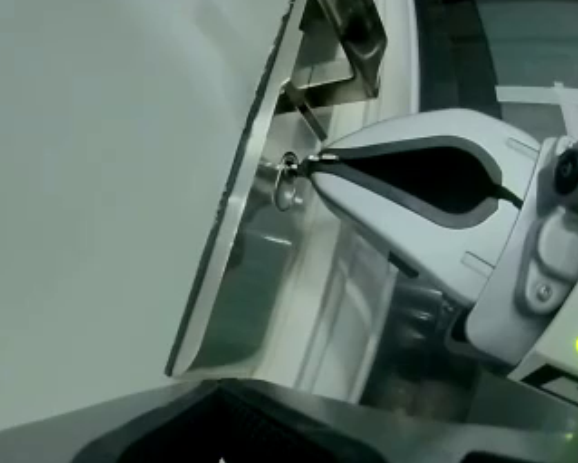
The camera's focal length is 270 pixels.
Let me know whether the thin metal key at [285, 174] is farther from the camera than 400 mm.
nope

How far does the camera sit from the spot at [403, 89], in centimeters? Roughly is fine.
Close to 30 cm.

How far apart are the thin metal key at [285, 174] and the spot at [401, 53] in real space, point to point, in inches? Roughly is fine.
Estimated: 11 in.

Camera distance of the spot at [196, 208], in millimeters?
About 129 mm from the camera.

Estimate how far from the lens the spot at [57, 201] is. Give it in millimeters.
73 mm.

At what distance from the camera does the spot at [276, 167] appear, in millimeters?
I'd estimate 161 mm.

